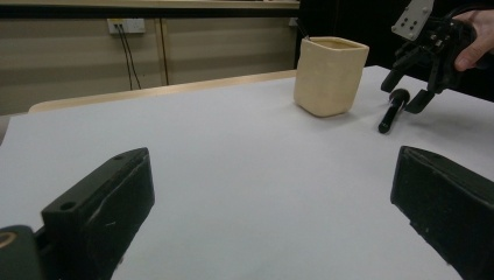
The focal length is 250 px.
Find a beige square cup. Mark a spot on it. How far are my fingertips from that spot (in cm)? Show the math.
Where the fingertips would meet: at (270, 154), depth ≈ 11.2 cm
Beige square cup: at (333, 56), depth ≈ 34.9 cm
Forward = object depth - fingertip depth = 34.9 - 11.2 = 23.7 cm
Right of the fingertips ≈ 11.1 cm
Down from the fingertips ≈ -12.2 cm
Distance = sqrt(forward^2 + right^2 + down^2) = sqrt(23.7^2 + 11.1^2 + (-12.2)^2) = 28.9 cm
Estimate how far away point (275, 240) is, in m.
0.21
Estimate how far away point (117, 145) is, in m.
0.31
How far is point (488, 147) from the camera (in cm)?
35.9
